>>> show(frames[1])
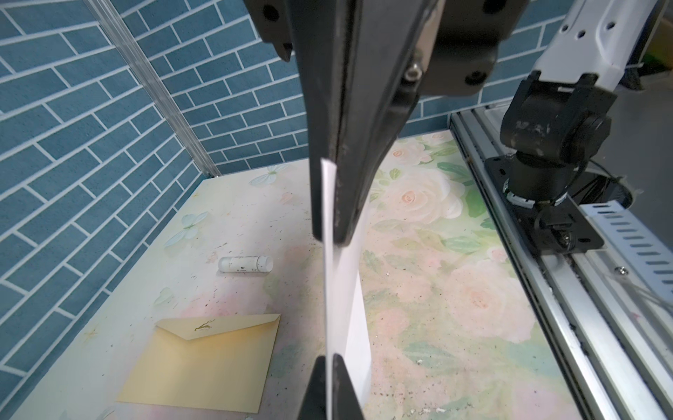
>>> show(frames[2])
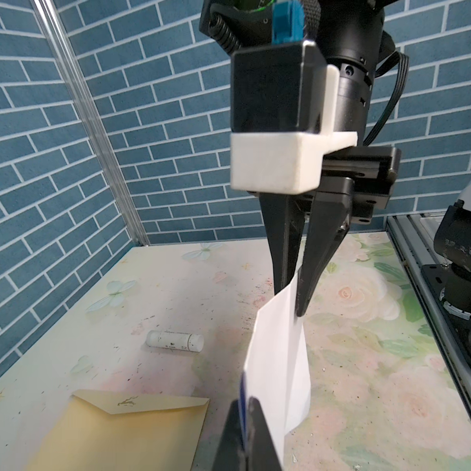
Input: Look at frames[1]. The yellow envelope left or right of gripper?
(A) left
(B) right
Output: A
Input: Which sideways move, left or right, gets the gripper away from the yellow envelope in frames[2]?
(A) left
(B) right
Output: B
